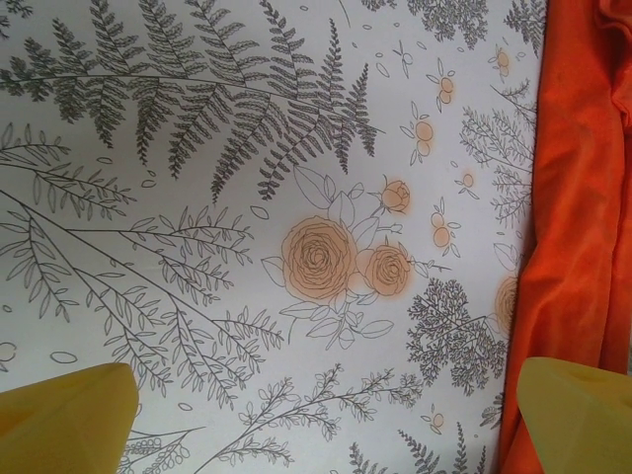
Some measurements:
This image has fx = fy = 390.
the point at column 270, row 162 distance from lens = 6.8 inches
measured depth of the point at column 118, row 308 = 5.6 inches
camera range to the point at column 183, row 255 = 6.0 inches
farther from camera (the point at column 359, row 226 vs the point at column 124, row 73) = the point at column 359, row 226
estimated 3D distance, the point at column 124, row 73 to the point at column 359, row 226 = 4.8 inches
